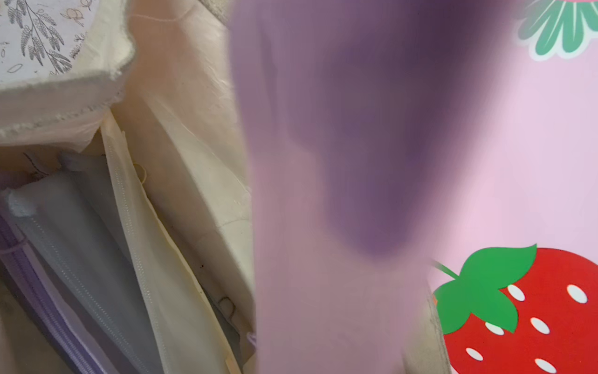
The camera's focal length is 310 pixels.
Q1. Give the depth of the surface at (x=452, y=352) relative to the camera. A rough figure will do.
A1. 33 cm

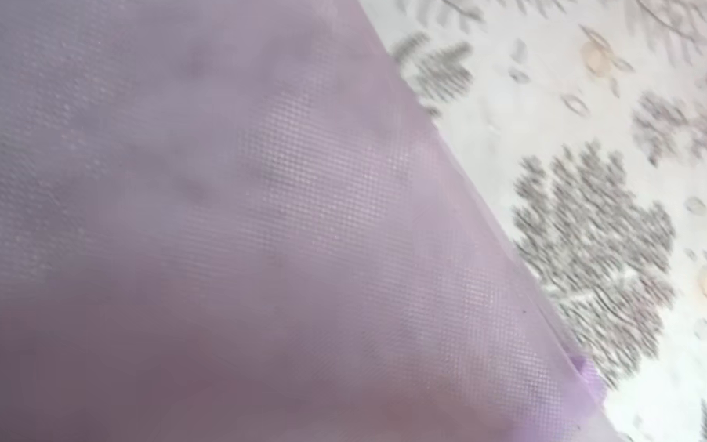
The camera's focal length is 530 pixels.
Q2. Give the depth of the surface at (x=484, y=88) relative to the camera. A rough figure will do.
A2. 12 cm

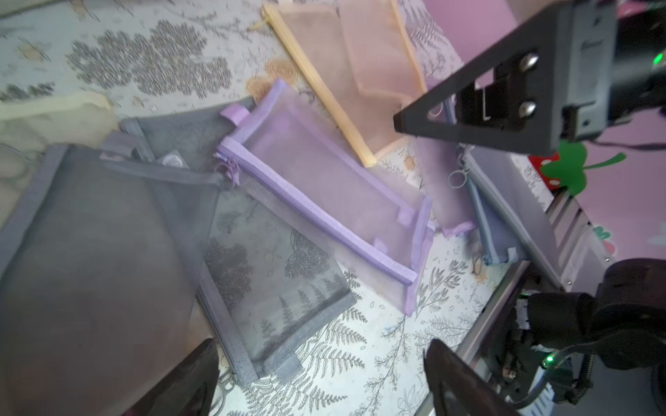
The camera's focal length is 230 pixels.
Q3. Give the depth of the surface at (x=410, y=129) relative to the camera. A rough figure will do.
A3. 16 cm

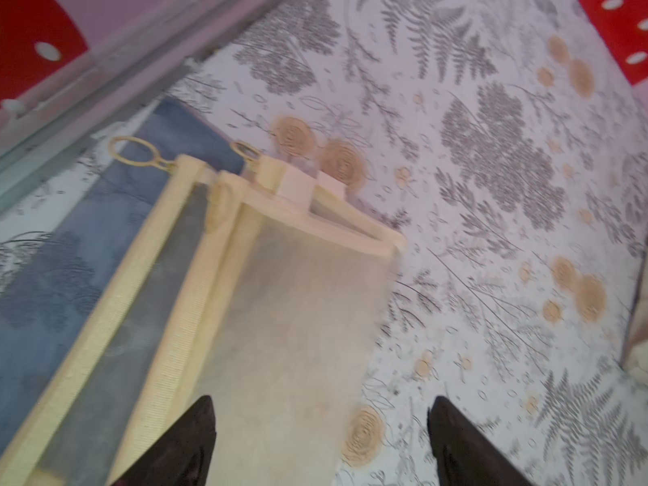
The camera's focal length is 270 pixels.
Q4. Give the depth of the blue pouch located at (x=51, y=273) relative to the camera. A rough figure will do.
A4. 15 cm

